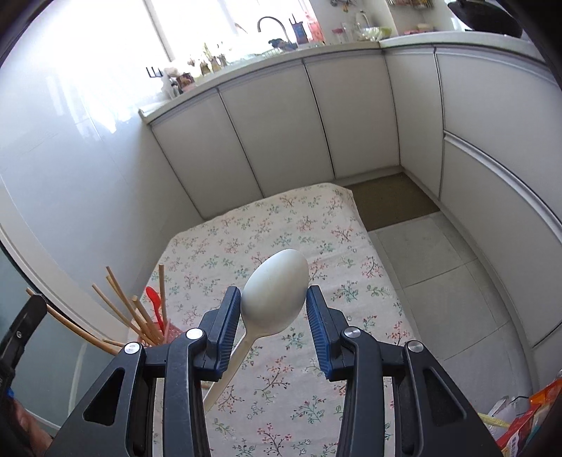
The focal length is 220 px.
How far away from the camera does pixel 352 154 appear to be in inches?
39.68

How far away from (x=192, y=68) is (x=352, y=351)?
5.695ft

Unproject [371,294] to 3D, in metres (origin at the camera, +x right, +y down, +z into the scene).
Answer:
(0.172, 0.102, 0.347)

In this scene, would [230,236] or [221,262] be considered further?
[230,236]

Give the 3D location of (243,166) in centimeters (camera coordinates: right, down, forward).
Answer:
(-15.8, -36.2, 104.9)

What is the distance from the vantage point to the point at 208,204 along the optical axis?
119.9 cm

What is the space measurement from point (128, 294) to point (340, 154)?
1.124 meters

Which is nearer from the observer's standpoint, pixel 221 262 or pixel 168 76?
pixel 221 262

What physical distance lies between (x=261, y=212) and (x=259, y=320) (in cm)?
54.4

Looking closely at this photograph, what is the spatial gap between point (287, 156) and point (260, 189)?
0.234 m

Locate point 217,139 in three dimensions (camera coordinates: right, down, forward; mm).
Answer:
(-275, -477, 950)

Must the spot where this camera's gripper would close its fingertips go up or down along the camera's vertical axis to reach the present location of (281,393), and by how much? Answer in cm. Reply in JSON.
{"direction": "down", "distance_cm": 20.8}

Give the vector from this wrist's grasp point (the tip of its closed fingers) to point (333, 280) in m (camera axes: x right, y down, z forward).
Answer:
(0.112, 0.047, 0.271)

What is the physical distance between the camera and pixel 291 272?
0.117 m

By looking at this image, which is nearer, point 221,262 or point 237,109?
point 221,262

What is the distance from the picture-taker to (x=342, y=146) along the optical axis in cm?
98.0

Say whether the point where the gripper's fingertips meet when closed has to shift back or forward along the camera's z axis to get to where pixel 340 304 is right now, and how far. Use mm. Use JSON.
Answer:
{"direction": "forward", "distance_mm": 228}

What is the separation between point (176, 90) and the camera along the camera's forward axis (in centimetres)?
102.3

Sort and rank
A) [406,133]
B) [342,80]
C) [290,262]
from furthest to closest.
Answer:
[406,133], [342,80], [290,262]

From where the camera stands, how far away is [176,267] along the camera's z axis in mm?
593

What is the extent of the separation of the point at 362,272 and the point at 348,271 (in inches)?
1.10

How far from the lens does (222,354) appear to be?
7.1 centimetres

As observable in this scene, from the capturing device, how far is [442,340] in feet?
1.484

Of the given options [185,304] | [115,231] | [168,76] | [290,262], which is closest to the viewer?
[290,262]

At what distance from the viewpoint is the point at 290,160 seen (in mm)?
1035

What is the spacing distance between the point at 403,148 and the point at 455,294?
2.556 ft

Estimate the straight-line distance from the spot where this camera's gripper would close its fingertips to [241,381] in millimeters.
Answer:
279
